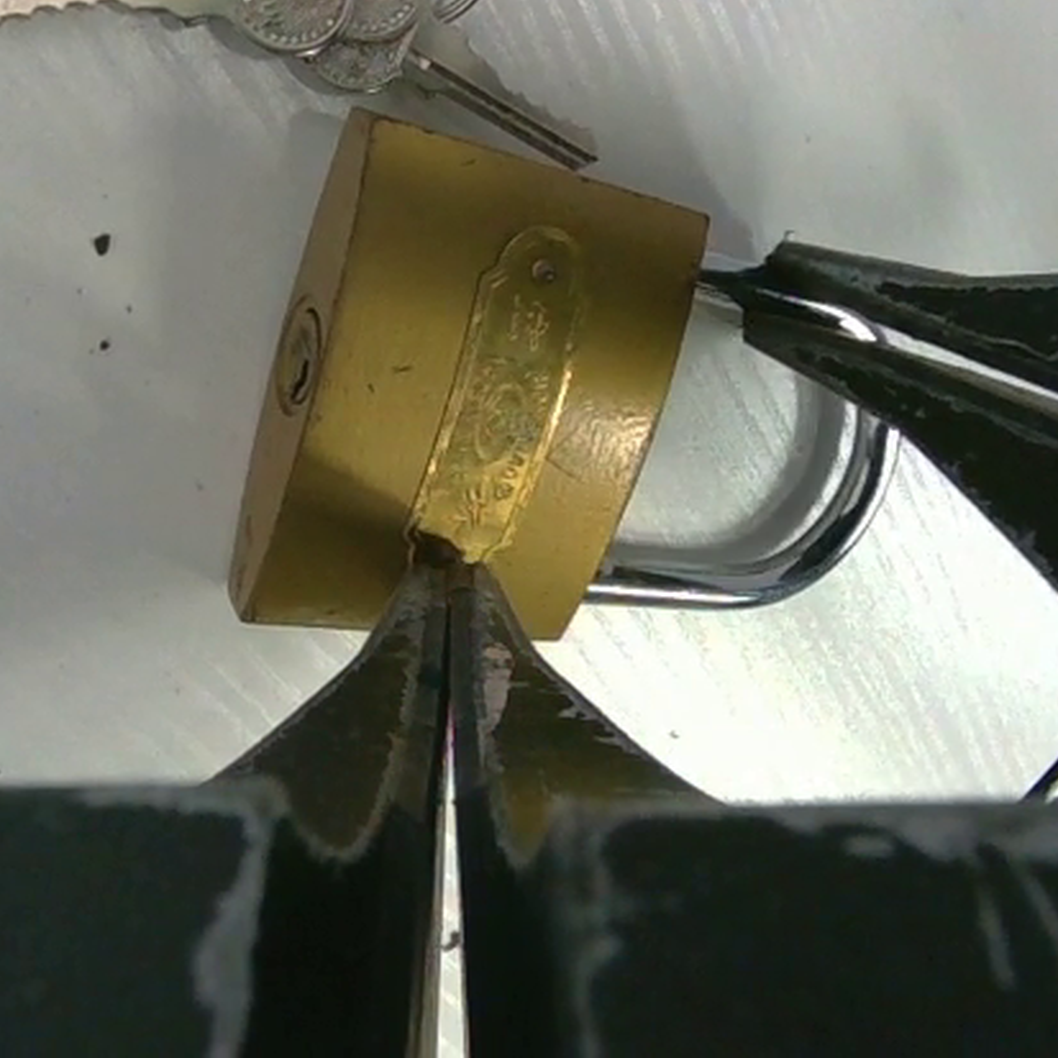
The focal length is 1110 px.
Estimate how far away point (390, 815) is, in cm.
7.1
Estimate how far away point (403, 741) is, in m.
0.088
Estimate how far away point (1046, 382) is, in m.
0.123
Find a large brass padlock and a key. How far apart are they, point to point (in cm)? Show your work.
Large brass padlock: pixel (495, 283), depth ≈ 13.4 cm
Key: pixel (434, 60), depth ≈ 14.5 cm
Gap across the image ≈ 3.2 cm
Depth gap = 14.5 - 13.4 = 1.1 cm
Total distance = √(gap across the image² + depth gap²) = √(3.2² + 1.1²) = 3.4 cm
